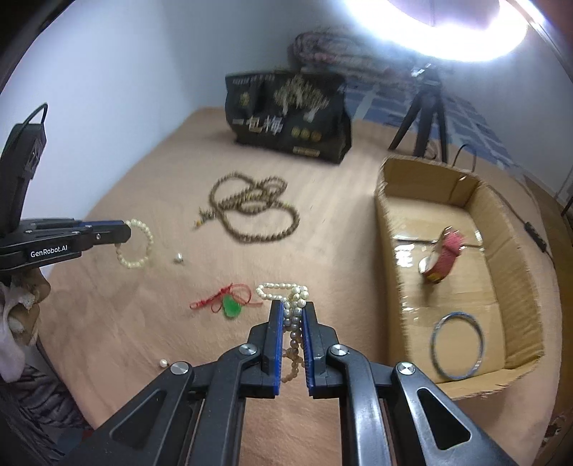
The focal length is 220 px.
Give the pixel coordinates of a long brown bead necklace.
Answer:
(250, 208)

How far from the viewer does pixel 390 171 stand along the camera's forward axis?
9.82 inches

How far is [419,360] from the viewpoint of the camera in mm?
155

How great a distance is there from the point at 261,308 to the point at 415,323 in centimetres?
15.2

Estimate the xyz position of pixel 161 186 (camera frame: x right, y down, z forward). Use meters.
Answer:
(-0.241, -0.119, 0.356)

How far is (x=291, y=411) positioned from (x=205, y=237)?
223 mm

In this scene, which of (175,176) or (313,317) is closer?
(313,317)

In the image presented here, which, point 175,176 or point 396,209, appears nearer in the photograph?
point 396,209

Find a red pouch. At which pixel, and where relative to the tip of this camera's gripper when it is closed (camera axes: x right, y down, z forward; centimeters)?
[444, 258], offset (14.0, -2.8, 3.4)

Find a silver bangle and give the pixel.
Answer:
(458, 347)

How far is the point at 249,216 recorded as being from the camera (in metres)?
0.283

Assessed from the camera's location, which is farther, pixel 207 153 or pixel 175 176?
pixel 207 153

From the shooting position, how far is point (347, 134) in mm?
322

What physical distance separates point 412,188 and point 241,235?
23.6 centimetres

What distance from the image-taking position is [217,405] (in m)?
0.047

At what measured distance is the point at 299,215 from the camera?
0.904 ft

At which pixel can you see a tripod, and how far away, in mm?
[425,118], 226 mm

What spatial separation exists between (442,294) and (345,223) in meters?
0.143

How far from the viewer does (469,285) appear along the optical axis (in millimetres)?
189

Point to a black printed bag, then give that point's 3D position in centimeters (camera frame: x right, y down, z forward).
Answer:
(286, 118), at (-0.3, -21.6, 32.2)

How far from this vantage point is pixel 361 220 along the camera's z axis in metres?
0.262

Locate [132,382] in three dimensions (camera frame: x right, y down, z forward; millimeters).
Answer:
(-176, 151, 168)

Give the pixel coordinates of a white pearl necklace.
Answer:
(286, 292)
